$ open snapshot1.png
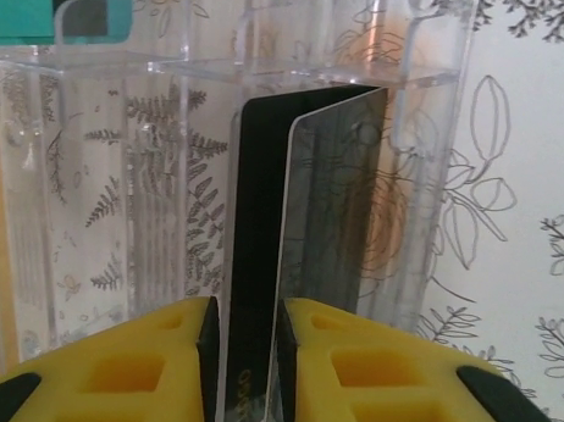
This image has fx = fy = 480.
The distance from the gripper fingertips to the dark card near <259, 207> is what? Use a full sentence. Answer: Measured at the fingertips, my distance to the dark card near <259, 207> is 0.022 m.
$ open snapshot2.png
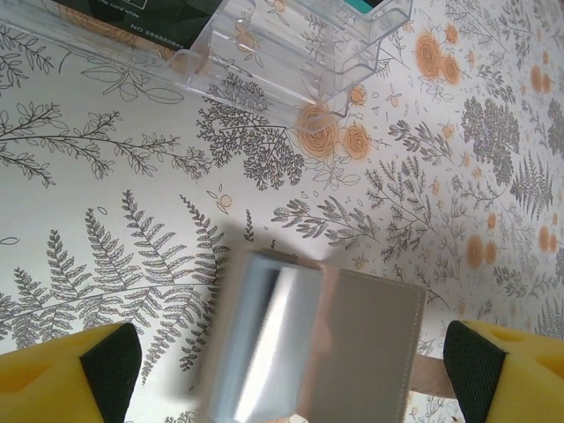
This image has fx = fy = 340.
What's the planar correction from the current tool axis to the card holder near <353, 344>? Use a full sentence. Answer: Pointing the fingers straight at the card holder near <353, 344> calls for a shift of 0.041 m right and 0.101 m down.
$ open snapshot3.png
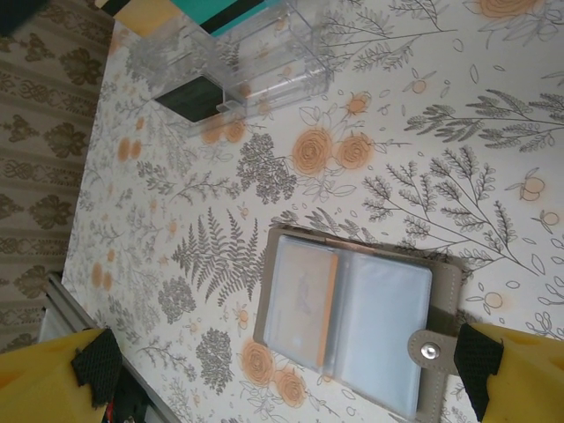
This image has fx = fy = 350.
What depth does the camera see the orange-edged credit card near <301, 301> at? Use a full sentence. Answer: Seen from the camera, the orange-edged credit card near <301, 301> lies at a depth of 0.274 m.
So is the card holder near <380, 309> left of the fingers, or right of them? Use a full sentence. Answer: Compared with the jaws, the card holder near <380, 309> is off to the right.
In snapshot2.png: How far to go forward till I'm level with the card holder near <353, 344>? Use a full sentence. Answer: Projected onto the approach axis, the distance from the fingertips to the card holder near <353, 344> comes to 0.091 m.
